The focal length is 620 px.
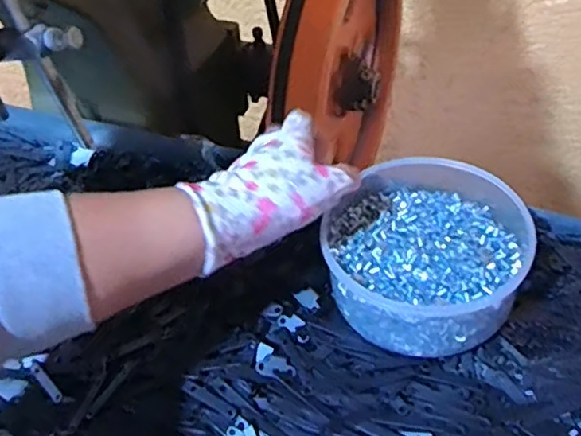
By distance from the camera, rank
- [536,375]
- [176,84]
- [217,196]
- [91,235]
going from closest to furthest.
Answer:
[91,235] < [217,196] < [536,375] < [176,84]

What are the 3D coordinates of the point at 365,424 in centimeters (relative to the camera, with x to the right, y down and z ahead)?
(5.1, 14.0, 42.2)

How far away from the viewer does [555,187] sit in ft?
4.63

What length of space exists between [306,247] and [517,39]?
88.1 cm

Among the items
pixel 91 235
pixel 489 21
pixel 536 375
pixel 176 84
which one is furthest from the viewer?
pixel 489 21

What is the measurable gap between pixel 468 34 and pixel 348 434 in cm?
99.8

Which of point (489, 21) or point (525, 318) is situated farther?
point (489, 21)

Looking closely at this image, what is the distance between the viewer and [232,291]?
0.50 meters

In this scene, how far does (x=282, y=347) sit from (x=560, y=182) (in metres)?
1.14

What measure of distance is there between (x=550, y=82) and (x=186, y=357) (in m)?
1.06

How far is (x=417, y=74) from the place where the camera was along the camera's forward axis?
1303 mm

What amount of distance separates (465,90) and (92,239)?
111.6cm

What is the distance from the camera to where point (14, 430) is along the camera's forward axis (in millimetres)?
463

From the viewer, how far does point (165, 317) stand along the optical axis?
494mm

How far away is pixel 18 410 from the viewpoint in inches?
18.45

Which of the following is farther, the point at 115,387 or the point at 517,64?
the point at 517,64

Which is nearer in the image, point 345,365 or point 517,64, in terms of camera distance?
point 345,365

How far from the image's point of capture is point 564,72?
1.22 meters

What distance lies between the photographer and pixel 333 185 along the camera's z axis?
41.4cm

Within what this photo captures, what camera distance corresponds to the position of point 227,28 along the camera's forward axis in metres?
0.77

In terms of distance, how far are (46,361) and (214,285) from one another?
0.14 meters

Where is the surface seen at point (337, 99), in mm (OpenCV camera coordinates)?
(59, -147, 767)

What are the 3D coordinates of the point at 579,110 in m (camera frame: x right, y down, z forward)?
(0.589, -0.218, 1.263)
